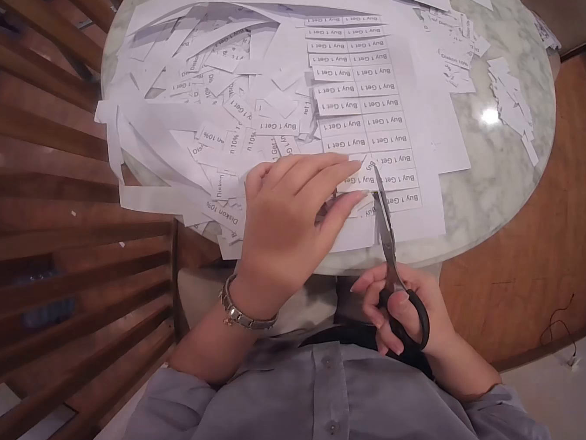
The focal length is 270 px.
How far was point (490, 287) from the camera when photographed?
0.925 meters

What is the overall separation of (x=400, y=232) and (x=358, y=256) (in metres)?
0.044

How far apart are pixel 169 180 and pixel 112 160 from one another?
0.095m

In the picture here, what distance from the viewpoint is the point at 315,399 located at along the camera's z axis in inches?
8.10

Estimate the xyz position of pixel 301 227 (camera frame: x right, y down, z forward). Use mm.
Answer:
(5, 5, 168)

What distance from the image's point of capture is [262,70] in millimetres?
229

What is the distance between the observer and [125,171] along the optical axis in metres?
0.256

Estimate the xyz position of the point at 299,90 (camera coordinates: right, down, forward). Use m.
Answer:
(0.005, -0.120, 0.230)

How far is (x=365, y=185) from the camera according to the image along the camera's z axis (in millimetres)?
213

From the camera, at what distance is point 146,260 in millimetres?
760

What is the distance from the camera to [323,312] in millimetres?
366

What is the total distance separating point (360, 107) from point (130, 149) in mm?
241

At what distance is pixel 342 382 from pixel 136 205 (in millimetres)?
281

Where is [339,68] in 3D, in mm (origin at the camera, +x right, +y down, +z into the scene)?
(43, -141, 219)

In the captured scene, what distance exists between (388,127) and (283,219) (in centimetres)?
13.4

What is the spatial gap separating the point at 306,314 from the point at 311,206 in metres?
0.233

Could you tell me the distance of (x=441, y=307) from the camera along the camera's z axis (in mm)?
187

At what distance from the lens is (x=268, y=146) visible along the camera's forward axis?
23.6 cm
